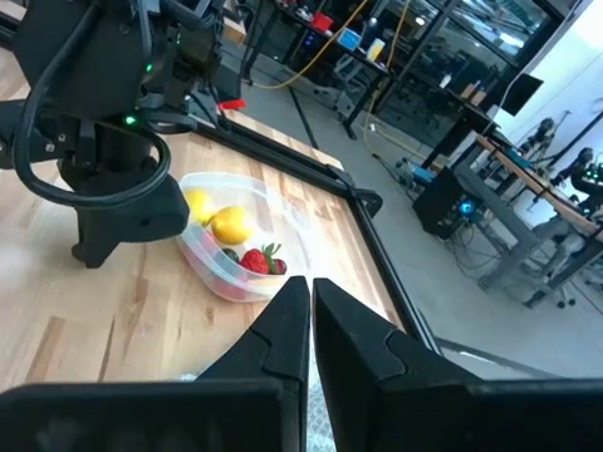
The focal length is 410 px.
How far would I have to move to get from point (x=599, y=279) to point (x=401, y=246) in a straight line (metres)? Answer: 2.631 m
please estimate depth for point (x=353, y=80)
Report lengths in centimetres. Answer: 479.9 cm
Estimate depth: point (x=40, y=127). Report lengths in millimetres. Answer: 257 mm
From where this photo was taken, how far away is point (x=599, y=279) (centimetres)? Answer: 431.5 cm
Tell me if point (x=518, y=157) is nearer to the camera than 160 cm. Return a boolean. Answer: False
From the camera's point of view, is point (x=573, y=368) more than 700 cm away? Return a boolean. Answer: False
